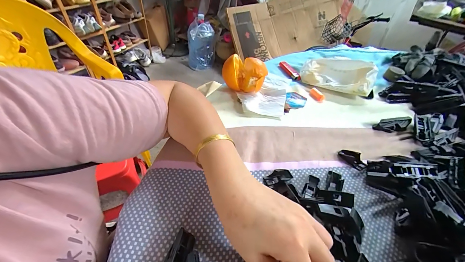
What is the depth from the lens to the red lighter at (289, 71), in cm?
49.7
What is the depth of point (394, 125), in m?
0.35
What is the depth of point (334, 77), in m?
0.42
